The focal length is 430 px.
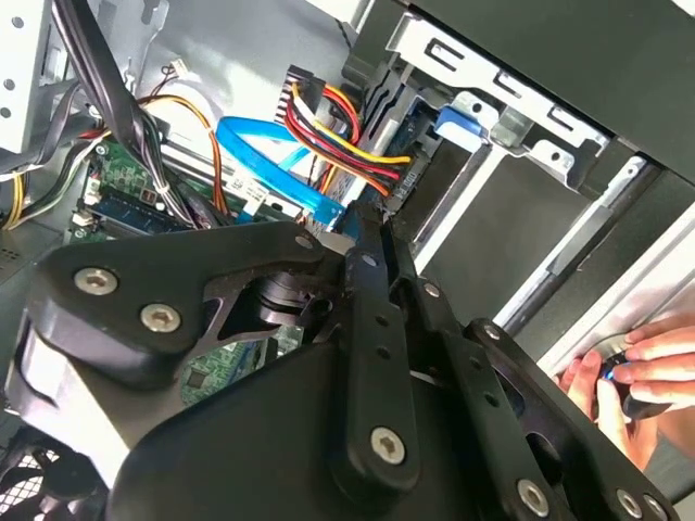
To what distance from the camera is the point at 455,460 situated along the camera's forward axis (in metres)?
0.07

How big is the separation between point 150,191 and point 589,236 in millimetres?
271

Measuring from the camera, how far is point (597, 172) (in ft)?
0.49

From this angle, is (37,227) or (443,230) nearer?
(443,230)

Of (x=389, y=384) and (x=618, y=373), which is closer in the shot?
(x=389, y=384)

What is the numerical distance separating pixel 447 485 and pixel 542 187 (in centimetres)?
17.6

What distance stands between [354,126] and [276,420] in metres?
0.17

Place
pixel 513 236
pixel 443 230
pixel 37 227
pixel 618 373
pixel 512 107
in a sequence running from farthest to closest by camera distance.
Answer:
pixel 618 373
pixel 37 227
pixel 513 236
pixel 443 230
pixel 512 107

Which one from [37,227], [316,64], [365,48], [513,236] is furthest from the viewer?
[37,227]

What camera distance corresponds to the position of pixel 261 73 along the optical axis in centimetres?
28.7

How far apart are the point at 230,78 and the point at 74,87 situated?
106mm

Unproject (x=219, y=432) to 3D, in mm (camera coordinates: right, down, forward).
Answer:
(-18, 24, 60)

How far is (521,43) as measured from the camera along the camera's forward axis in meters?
0.13

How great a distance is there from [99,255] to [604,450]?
0.10 metres

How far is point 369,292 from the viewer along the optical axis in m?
0.10

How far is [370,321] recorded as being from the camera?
8.8 cm

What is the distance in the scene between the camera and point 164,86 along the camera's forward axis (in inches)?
11.13

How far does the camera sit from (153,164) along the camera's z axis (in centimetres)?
22.9

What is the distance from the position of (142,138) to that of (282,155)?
4.36 inches

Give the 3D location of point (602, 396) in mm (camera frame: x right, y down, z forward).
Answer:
(228, 123, 378)

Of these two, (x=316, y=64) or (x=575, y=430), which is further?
(x=316, y=64)

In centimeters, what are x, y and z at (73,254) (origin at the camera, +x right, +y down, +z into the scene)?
(-4.5, -0.1, 7.1)

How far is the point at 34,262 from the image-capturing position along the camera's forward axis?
30.4cm
